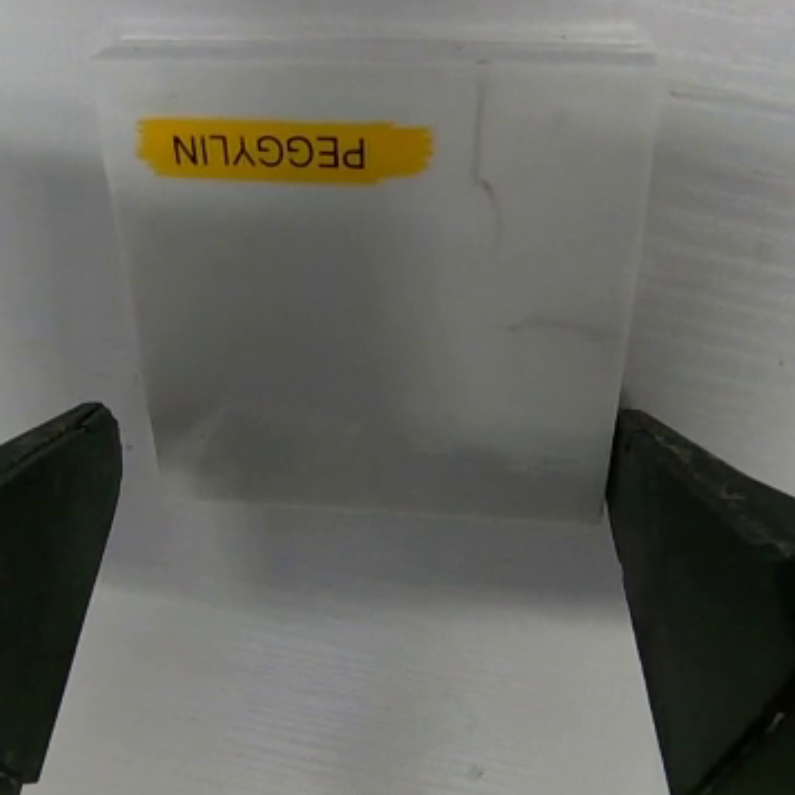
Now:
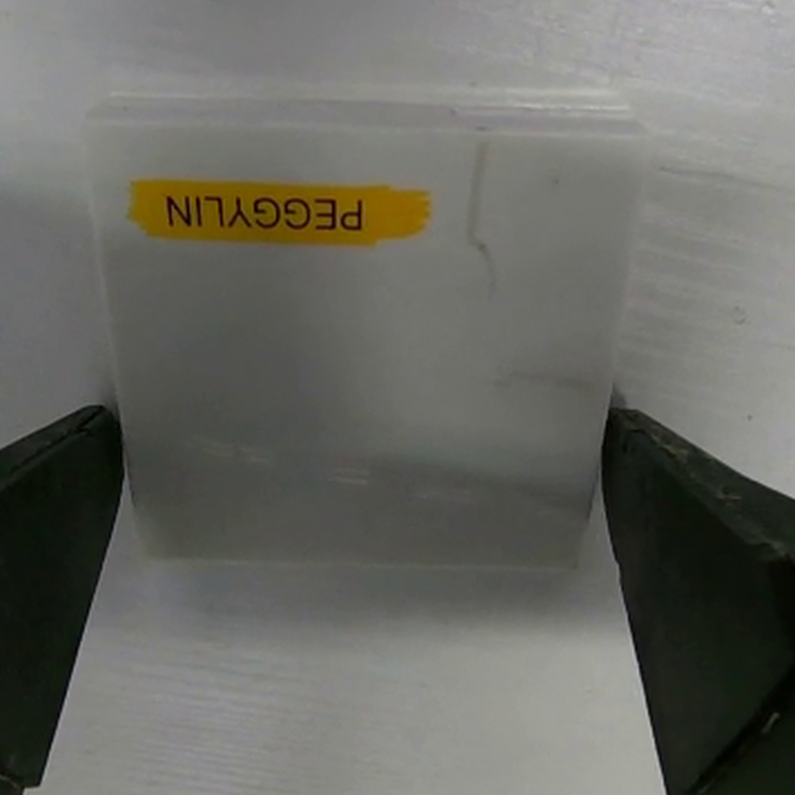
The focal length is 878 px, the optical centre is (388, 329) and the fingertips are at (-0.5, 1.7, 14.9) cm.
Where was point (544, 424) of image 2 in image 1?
[556, 371]
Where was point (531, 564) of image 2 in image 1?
[548, 510]
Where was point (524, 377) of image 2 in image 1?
[534, 322]
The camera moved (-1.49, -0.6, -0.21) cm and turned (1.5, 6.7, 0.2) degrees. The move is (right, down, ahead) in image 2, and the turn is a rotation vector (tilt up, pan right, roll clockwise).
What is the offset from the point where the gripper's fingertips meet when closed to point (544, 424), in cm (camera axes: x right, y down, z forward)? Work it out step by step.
In image 1: (556, 371)
Lens distortion: small
Corrected for the turn = (556, 371) rotated by (-1.5, -6.7, -0.2) degrees = (452, 393)
Parallax in x = 452 - 544 = -92 px
Pixels from centre = 452 - 388 = 64 px
Depth = (focal length * move right - pixels from centre * move ahead) / parallax = (878 * (-1.49) - 64 * (-0.21)) / (-92) = (-1308.22 - (-13.44)) / (-92) = -1294.78 / (-92) = 14.1 cm
Right of the camera = (x - centre x) * depth / focal length = (544 - 388) * 14.1 / 878 = 2.5 cm
Down from the camera = (y - centre y) * depth / focal length = (424 - 329) * 14.1 / 878 = 1.5 cm
From the fingertips = (right, down, depth) - fingertips = (2.5, 1.5, 14.1) - (-0.5, 1.7, 14.9) = (3.0, -0.2, -0.8) cm
Between the fingers? maybe
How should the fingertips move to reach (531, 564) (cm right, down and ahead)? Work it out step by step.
In image 1: (548, 510)
Lens distortion: small
Corrected for the turn = (548, 510) rotated by (-1.5, -6.7, -0.2) degrees = (445, 531)
Parallax in x = 445 - 531 = -86 px
Pixels from centre = 445 - 388 = 57 px
Depth = (focal length * move right - pixels from centre * move ahead) / parallax = (878 * (-1.49) - 57 * (-0.21)) / (-86) = (-1308.22 - (-11.97)) / (-86) = -1296.25 / (-86) = 15.1 cm
Right of the camera = (x - centre x) * depth / focal length = (531 - 388) * 15.1 / 878 = 2.5 cm
Down from the camera = (y - centre y) * depth / focal length = (564 - 329) * 15.1 / 878 = 4.0 cm
From the fingertips = (right, down, depth) - fingertips = (2.5, 4.0, 15.1) - (-0.5, 1.7, 14.9) = (3.0, 2.3, 0.2) cm
Between the fingers? maybe
